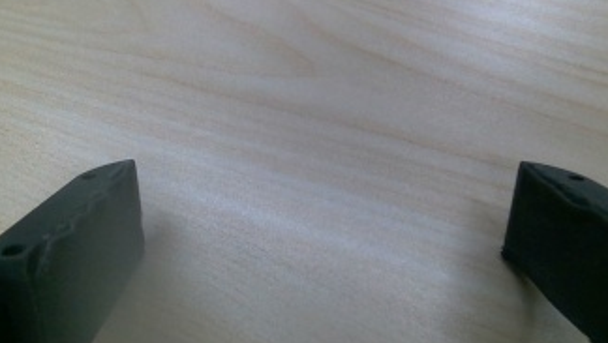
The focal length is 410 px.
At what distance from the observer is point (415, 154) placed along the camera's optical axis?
0.370 feet

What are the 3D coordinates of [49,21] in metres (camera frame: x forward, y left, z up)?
(0.129, 0.084, 0.050)

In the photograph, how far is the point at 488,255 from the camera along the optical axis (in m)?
0.102

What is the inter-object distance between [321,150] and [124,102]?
0.059 metres

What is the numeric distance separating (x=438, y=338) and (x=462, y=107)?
0.064m

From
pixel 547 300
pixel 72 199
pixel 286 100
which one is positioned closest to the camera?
pixel 72 199

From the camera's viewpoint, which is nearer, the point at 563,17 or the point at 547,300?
the point at 547,300

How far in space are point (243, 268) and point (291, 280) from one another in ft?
0.039

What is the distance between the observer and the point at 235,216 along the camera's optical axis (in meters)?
0.103

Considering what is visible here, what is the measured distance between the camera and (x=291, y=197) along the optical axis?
0.106 m

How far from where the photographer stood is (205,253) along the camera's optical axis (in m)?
0.099

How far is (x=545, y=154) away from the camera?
114 mm

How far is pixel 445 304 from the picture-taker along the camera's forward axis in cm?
9.6

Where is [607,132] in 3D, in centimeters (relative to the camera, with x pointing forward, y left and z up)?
(11.8, -8.6, 1.1)

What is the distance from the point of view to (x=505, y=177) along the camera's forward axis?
0.111m

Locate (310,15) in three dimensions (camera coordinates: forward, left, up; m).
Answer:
(0.133, -0.002, 0.052)

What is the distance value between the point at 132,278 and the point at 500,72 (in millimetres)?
119

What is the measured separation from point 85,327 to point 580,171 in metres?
0.123

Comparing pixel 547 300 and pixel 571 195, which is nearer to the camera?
pixel 571 195

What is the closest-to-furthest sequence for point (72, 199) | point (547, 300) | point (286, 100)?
1. point (72, 199)
2. point (547, 300)
3. point (286, 100)

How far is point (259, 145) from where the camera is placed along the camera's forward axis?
0.368ft

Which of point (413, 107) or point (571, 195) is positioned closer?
point (571, 195)

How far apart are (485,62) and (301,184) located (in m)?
0.071
